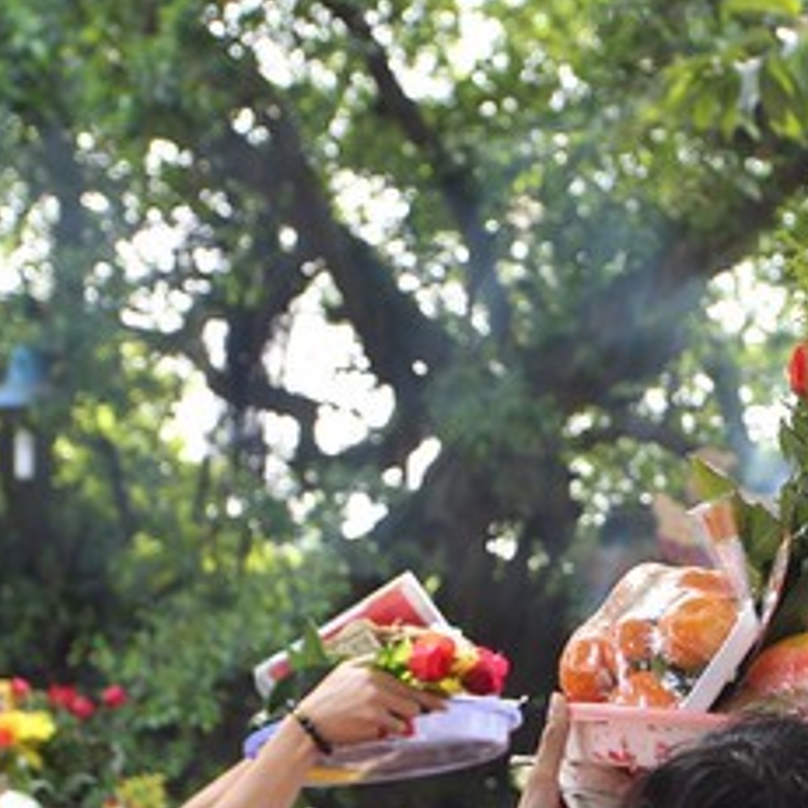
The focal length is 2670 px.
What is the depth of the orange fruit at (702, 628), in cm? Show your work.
Opposite edges: (697, 593), (697, 674)
Actual size ≈ 8.1 cm
Apparent size = 674 − 593 = 81 px
Depth = focal length × actual size / apparent size = 2670 × 8.1 / 81 = 267.0 cm
